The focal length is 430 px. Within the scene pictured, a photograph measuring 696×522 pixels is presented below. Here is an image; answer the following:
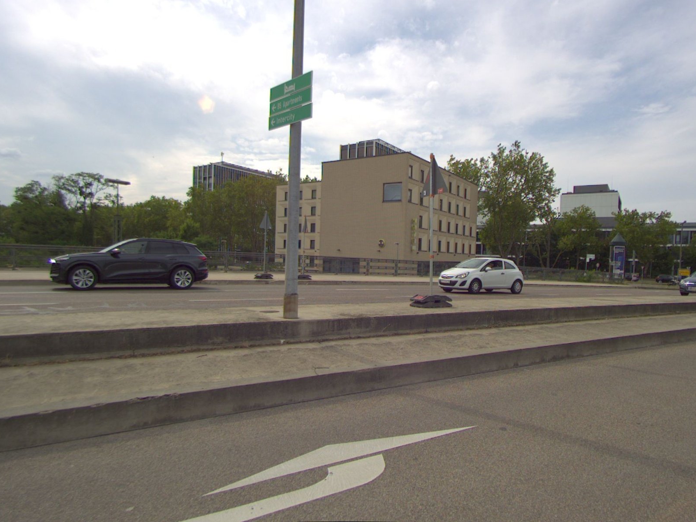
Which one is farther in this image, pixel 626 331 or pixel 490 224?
pixel 490 224

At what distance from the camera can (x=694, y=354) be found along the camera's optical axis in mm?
7276

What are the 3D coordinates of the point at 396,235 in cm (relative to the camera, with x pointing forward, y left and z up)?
(5113, -581, 298)

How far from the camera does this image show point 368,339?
6.30 m

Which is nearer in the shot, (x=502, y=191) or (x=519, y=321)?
(x=519, y=321)

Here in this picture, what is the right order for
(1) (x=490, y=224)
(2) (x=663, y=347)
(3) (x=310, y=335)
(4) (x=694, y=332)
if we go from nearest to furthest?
(3) (x=310, y=335), (2) (x=663, y=347), (4) (x=694, y=332), (1) (x=490, y=224)

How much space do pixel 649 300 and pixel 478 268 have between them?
655cm

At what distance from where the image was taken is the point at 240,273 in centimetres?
1993

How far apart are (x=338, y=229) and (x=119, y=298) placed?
4575 centimetres

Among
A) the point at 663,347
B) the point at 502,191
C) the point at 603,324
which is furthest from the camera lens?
the point at 502,191

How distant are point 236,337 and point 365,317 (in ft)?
6.71

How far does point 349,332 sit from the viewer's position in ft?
21.7

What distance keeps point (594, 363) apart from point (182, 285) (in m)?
13.0

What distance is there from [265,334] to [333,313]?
4.35 ft

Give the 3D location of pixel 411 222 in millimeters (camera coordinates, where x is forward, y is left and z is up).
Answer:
(52009, -7681, 4436)

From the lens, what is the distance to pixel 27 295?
10.7m

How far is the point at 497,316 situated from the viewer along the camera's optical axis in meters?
8.35

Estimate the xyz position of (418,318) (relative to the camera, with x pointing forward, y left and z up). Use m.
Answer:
(7.36, -1.22, -0.95)

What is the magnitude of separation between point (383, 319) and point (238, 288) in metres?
8.70

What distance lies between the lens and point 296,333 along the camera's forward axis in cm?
613

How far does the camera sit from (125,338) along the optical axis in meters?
5.04

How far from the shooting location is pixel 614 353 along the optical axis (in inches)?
290

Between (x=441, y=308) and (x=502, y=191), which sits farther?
(x=502, y=191)
